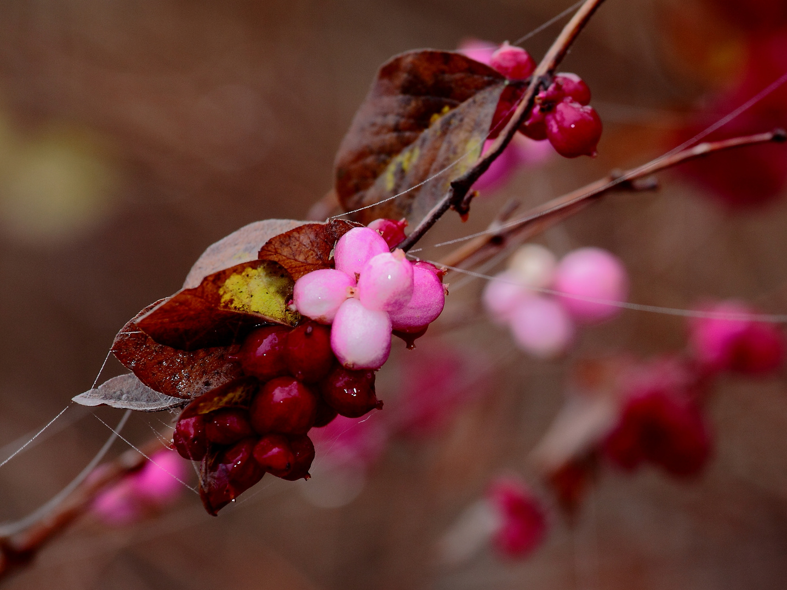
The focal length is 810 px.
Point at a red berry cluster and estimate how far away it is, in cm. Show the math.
Location: (273, 410)
Endpoints: (203, 484), (335, 358)
Size in pixels = √((335 − 203)² + (484 − 358)²) = 182 px
Real size ≈ 1.5 cm
Distance = focal length × real size / size in pixels = 810 × 1.5 / 182 = 6.7 cm
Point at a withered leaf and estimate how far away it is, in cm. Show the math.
Location: (415, 133)
Endpoints: (352, 216), (474, 62)
Size in pixels = √((474 − 352)² + (216 − 62)²) = 196 px
Real size ≈ 2.0 cm
Distance = focal length × real size / size in pixels = 810 × 2.0 / 196 = 8.3 cm
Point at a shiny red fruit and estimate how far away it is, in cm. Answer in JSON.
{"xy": [284, 407], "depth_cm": 6.4}
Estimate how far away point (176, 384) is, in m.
0.067
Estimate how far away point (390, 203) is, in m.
0.080
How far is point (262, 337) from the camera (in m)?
0.067
